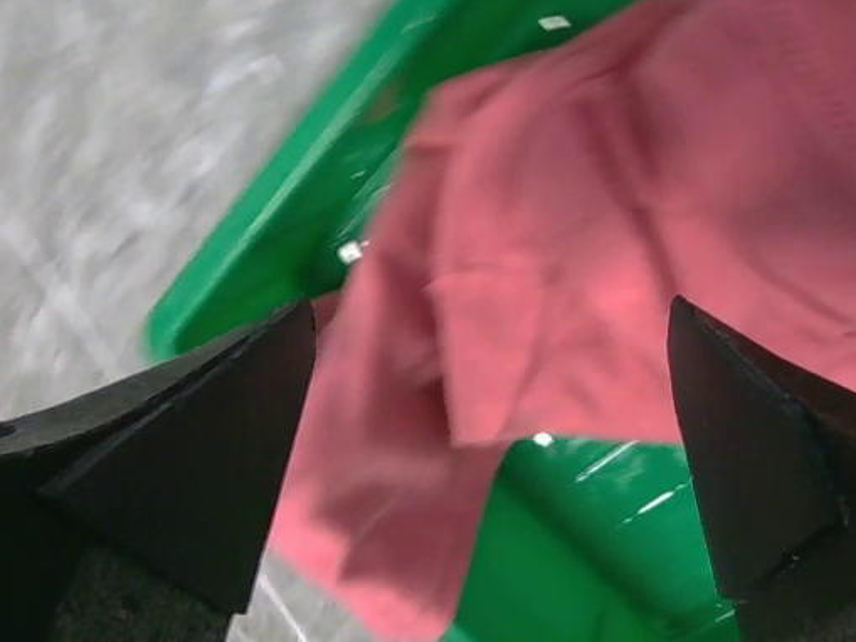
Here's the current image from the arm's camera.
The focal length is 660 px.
> Using clock directions with 12 straight ahead, is the cloth at (791, 145) nearer 3 o'clock or 9 o'clock for someone behind the camera facing the same way?
3 o'clock
> With x growing to the right, is centre_x minus the green tray at (589, 550)'s x less than zero?
yes
